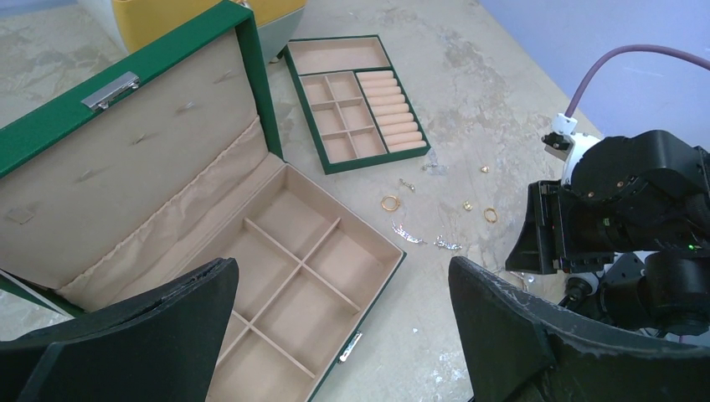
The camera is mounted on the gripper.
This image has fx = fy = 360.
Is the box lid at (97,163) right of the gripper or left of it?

Left, judging by the image.

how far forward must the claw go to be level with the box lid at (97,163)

Around 9.1 cm forward.

